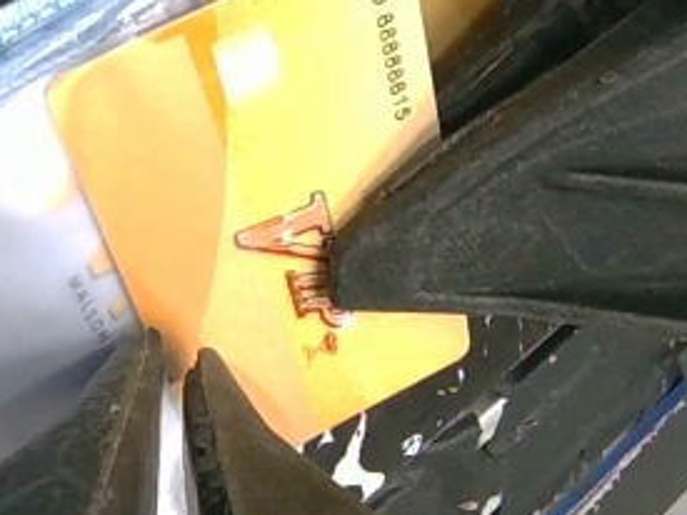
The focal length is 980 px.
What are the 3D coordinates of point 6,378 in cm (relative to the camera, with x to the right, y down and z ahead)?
(-4.7, 1.7, 13.1)

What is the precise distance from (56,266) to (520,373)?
157mm

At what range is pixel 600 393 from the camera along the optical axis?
0.30 meters

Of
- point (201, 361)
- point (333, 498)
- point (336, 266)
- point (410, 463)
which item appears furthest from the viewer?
point (410, 463)

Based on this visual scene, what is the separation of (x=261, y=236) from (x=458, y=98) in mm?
39

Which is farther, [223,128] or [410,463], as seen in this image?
[410,463]

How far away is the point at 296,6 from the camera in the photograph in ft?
0.44

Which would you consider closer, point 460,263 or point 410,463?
point 460,263

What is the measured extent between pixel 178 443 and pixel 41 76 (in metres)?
0.07

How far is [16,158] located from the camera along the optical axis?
12.2 cm

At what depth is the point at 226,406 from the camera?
0.11 metres

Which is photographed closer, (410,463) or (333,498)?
(333,498)

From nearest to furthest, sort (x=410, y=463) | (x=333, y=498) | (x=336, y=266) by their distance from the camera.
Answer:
(x=333, y=498), (x=336, y=266), (x=410, y=463)

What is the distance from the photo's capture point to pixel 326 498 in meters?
0.09

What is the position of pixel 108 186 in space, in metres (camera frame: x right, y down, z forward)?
(-0.032, -0.010, 0.132)

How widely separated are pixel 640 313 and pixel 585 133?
0.102ft

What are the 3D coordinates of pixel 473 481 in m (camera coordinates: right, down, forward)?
(0.033, 0.058, 0.265)

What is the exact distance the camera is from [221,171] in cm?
14.0

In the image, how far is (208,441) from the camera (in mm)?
102

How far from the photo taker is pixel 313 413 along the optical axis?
6.86 inches

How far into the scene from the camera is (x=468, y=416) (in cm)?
24.9

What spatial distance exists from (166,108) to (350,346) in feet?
0.19

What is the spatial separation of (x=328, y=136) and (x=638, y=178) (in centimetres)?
4.5
